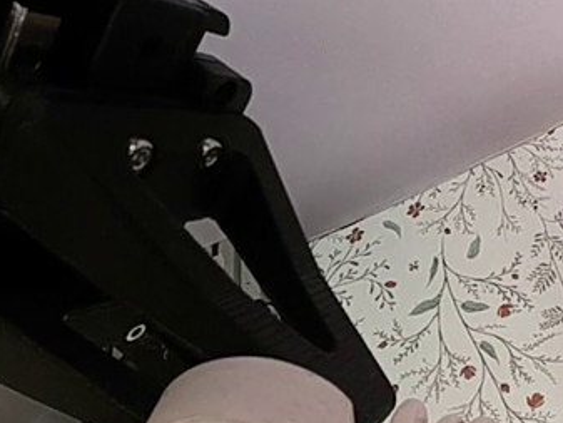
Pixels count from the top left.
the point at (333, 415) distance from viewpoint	77 millimeters
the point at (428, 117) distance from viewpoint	564 millimeters
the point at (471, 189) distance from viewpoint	515 millimeters
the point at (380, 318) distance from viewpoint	465 millimeters
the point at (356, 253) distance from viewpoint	534 millimeters
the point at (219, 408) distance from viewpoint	73 millimeters
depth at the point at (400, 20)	502 millimeters
